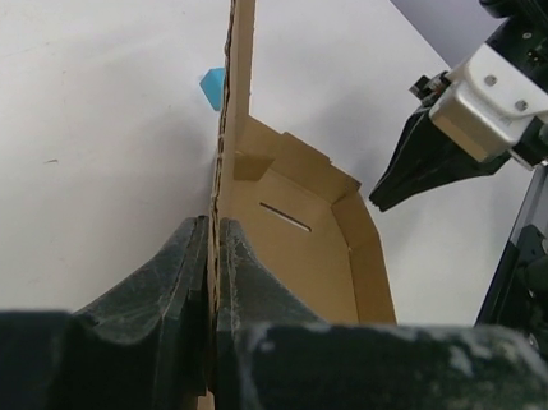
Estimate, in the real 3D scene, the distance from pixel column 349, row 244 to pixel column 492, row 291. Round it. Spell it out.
Eighteen centimetres
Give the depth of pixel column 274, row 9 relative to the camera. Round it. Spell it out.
Fifty-three centimetres
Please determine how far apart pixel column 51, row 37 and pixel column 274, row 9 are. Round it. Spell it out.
Twenty-seven centimetres
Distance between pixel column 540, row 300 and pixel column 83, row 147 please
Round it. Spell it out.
Forty-six centimetres
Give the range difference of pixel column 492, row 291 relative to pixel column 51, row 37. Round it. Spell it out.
Seventeen centimetres
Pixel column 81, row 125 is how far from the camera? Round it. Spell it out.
Thirty-two centimetres
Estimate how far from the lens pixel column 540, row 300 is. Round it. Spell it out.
Fifty-two centimetres
